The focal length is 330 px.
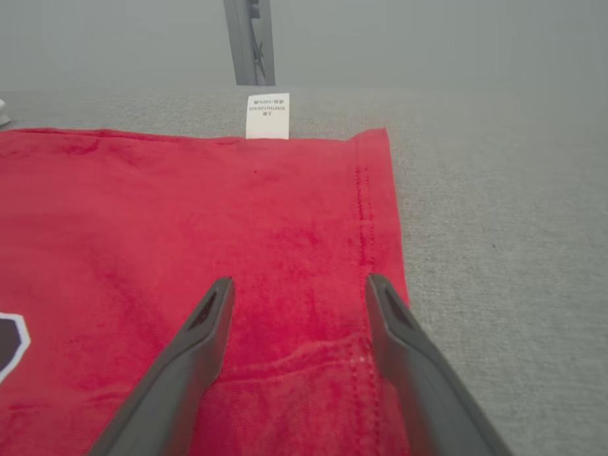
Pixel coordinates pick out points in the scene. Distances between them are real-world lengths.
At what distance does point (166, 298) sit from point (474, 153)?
19.3cm

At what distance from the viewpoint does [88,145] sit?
0.19 m

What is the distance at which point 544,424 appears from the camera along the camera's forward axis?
0.10 m

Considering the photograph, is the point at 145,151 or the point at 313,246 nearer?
the point at 313,246

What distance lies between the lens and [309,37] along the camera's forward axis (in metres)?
0.54

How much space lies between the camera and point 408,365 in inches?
2.85

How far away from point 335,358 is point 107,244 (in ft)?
0.36

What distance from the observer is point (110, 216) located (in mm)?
153

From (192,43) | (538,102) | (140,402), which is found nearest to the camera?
(140,402)

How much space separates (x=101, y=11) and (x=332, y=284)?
25.24 inches

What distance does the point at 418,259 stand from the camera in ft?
0.46

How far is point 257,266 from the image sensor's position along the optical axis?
135 mm

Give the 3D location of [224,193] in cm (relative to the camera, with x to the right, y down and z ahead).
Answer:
(-4.1, -1.8, 16.8)

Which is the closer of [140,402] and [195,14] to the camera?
[140,402]

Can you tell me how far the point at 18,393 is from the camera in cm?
9.5

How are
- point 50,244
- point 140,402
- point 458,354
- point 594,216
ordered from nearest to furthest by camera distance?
point 140,402, point 458,354, point 50,244, point 594,216

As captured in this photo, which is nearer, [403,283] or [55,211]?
[403,283]

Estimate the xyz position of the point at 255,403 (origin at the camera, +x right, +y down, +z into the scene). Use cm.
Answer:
(-1.5, 5.4, 9.6)

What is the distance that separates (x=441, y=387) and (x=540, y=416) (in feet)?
0.20

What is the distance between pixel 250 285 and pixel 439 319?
2.86 inches

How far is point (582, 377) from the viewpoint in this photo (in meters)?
0.10

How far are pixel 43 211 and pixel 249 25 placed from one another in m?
0.50

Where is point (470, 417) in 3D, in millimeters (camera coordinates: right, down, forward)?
(32, 36, 59)
